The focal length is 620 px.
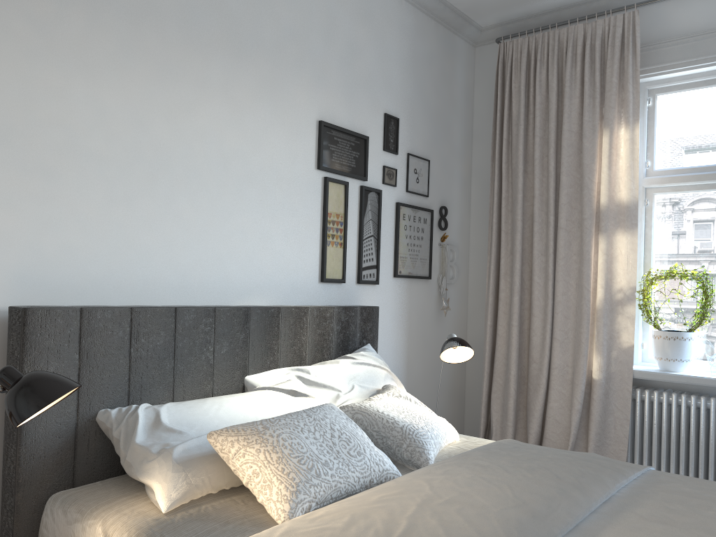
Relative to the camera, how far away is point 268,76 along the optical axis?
2.68 m

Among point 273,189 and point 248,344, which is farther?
point 273,189

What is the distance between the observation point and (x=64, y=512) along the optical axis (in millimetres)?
1682

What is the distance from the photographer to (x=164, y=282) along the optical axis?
229 centimetres

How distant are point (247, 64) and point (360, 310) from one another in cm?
120

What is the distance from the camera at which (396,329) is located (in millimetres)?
3445

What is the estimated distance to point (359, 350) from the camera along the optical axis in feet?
9.44

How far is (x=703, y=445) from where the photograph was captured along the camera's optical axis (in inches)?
121

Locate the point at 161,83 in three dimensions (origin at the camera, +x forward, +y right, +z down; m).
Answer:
(2.27, -0.72, -0.72)

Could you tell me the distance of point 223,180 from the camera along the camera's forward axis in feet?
8.18

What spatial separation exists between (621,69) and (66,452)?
317cm

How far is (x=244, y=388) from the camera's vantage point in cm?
239

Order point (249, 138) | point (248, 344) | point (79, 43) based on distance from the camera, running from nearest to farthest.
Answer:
point (79, 43)
point (248, 344)
point (249, 138)

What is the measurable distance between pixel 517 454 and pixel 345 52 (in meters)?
2.08

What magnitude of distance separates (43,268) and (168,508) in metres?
0.87

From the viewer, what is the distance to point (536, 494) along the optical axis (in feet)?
5.31

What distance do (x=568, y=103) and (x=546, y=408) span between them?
5.56ft

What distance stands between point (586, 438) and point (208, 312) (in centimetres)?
221

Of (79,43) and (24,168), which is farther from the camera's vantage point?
(79,43)

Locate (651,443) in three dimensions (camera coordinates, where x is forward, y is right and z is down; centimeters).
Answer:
(329, 155, 87)

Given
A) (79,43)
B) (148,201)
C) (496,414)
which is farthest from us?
(496,414)

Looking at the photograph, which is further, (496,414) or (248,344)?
(496,414)

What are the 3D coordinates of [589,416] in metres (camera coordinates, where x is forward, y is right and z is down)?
(3.30, 1.23, 0.73)
